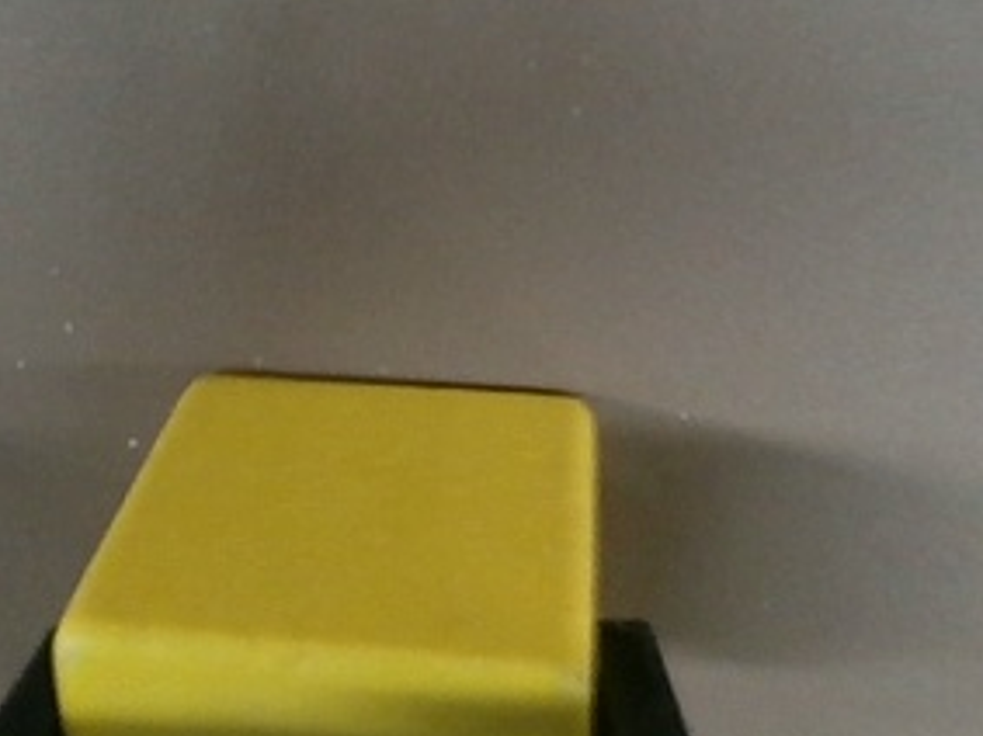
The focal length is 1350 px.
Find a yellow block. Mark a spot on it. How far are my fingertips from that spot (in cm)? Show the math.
Where the fingertips would meet: at (351, 699), depth ≈ 16.4 cm
Yellow block: at (328, 640), depth ≈ 12.4 cm
Ahead = object depth - fingertip depth = 12.4 - 16.4 = -4.0 cm
Right of the fingertips ≈ 0.1 cm
Down from the fingertips ≈ -2.0 cm
Straight-line distance = √(ahead² + right² + down²) = √((-4.0)² + 0.1² + (-2.0)²) = 4.5 cm
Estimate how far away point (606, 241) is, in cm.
15.5
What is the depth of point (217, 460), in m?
0.150
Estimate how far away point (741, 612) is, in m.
0.173
